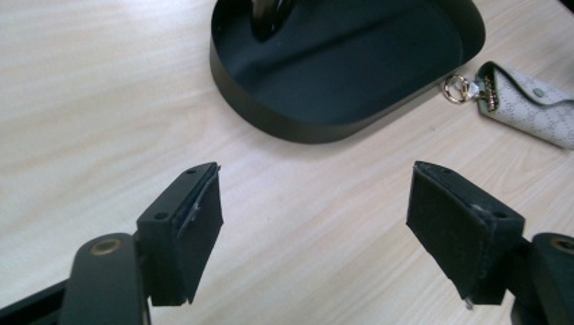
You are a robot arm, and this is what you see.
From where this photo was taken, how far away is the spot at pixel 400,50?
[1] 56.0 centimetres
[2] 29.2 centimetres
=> 2
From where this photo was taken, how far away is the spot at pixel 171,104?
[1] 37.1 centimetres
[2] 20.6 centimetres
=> 2
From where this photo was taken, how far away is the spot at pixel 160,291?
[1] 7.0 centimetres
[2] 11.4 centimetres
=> 1
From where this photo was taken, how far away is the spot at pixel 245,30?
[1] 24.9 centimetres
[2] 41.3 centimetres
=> 1
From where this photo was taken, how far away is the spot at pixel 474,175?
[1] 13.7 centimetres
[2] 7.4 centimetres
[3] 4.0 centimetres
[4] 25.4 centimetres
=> 4
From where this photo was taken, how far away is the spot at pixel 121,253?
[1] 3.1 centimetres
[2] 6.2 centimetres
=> 2
